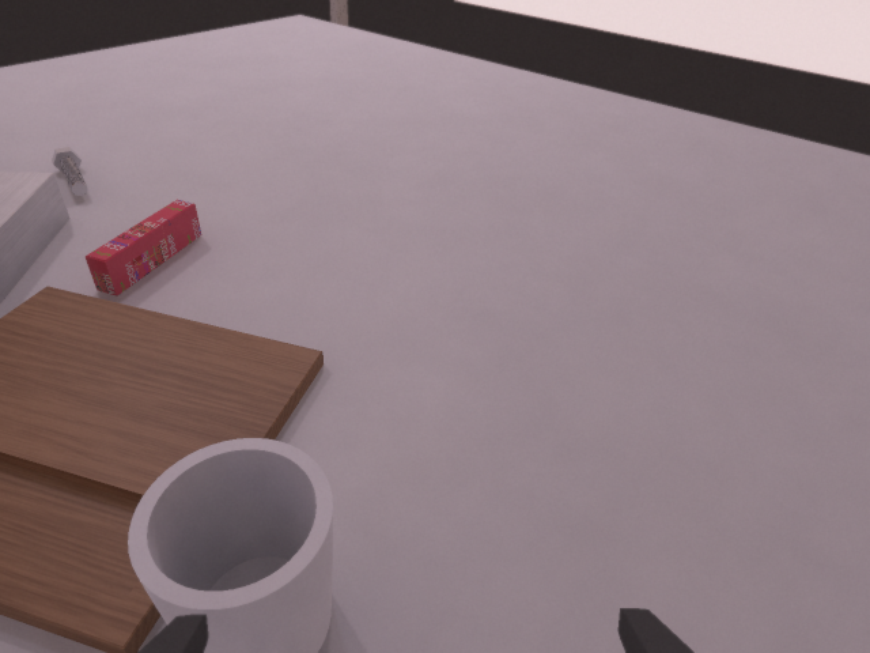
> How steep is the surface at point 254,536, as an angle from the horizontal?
86 degrees.
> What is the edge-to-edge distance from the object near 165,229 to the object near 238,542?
18 cm.
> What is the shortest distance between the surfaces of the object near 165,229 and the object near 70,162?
8 cm.
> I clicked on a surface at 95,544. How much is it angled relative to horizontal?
0 degrees.
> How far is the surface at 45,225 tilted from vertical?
0 degrees.
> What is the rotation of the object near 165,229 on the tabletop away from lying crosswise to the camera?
71 degrees.
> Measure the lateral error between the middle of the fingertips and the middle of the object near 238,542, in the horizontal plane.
6 cm.
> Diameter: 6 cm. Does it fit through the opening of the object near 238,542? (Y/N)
N.
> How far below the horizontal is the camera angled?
38 degrees.
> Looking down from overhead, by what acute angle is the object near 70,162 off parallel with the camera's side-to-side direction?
56 degrees.
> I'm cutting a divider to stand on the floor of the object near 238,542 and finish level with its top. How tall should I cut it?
5 cm.
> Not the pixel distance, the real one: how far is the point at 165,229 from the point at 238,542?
21 cm.
